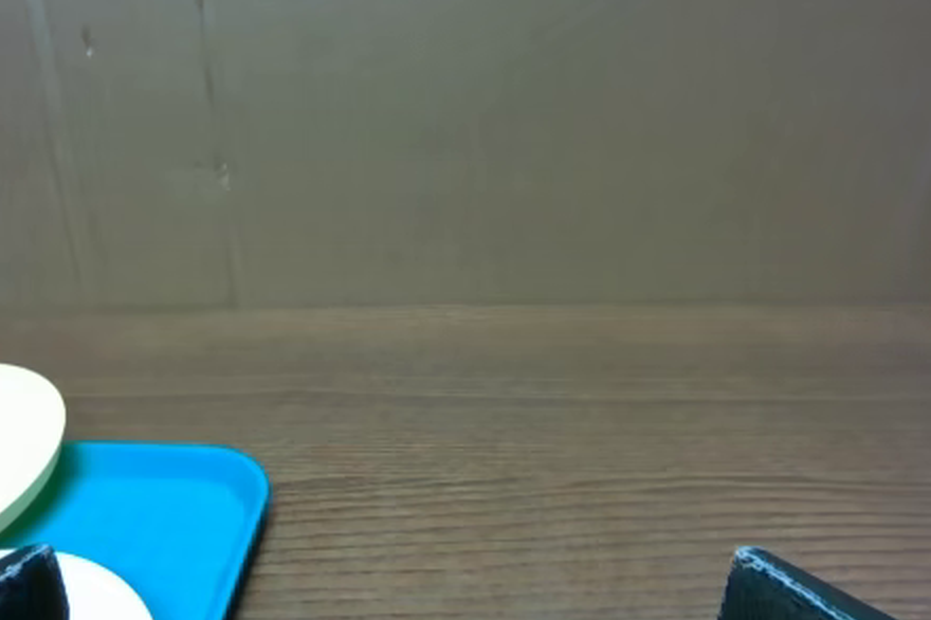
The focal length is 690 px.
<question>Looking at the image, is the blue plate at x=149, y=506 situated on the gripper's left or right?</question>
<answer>Left</answer>
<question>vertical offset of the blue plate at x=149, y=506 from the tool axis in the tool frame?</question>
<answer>Down by 17.8 cm</answer>
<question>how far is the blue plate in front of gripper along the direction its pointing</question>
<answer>23.7 cm</answer>
